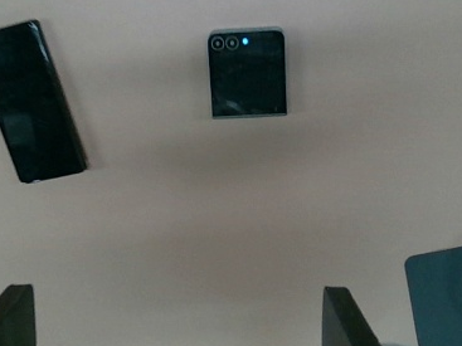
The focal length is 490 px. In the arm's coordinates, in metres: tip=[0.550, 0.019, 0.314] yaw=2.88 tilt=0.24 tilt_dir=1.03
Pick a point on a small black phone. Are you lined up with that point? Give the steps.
Small black phone: pixel (11, 54)
Spot straight below the gripper: (221, 74)
Error right in the picture ≈ -0.201 m
Error up in the picture ≈ 0.020 m
Picture right, in the arm's axes = (cos(yaw), sin(yaw)) = (cos(2.88), sin(2.88)) = (-0.966, 0.259)
Picture up, in the arm's axes = (-sin(yaw), cos(yaw)) = (-0.259, -0.966)
Move = error right × picture right + error up × picture up = -0.201 × (-0.966, 0.259) + 0.020 × (-0.259, -0.966) = (0.189, -0.071) m
Target = tip + move = (0.550, 0.019) + (0.189, -0.071) = (0.739, -0.052) m
Length of the move = √(0.189² + (-0.071)²) = 0.202 m
Lined up (within 0.02 m)? 0.202 ≥ 0.02, so no
